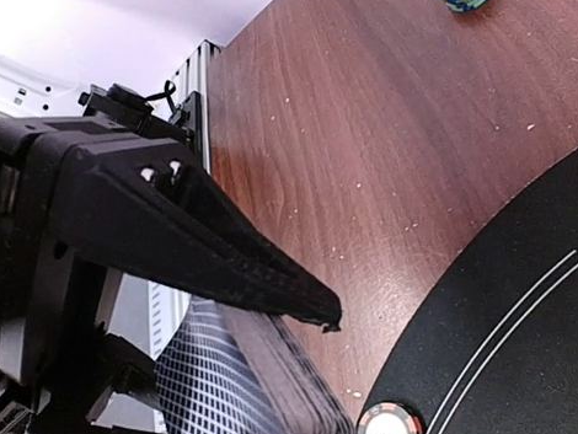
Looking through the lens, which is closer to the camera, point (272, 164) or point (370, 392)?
point (370, 392)

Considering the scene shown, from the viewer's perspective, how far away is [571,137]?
19.1 cm

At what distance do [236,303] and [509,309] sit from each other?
157mm

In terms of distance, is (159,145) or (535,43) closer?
(159,145)

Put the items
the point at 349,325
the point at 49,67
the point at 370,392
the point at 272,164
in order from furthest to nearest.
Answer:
1. the point at 49,67
2. the point at 272,164
3. the point at 349,325
4. the point at 370,392

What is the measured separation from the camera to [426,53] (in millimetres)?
285

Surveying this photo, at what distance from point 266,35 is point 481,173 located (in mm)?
339

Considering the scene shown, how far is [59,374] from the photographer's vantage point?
126 millimetres

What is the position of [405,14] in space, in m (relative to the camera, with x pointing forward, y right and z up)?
(0.314, 0.096, 0.171)

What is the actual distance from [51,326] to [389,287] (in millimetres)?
196

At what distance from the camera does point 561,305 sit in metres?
0.170

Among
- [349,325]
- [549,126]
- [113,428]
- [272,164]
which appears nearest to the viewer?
[113,428]

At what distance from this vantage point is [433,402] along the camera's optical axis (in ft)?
0.659

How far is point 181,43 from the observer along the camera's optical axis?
608 millimetres

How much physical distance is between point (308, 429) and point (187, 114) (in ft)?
1.626

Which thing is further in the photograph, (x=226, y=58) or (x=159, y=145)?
(x=226, y=58)

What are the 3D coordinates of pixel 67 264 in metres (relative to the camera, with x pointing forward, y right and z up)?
(0.101, -0.059, -0.012)

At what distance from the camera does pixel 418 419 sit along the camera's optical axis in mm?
203

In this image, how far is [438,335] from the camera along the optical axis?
0.214 m

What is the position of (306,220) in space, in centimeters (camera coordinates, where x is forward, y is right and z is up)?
(32.1, 1.4, -0.3)

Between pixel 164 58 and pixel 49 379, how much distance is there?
0.608 m

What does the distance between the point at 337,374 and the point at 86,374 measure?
16.9cm

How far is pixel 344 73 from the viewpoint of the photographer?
0.344 m
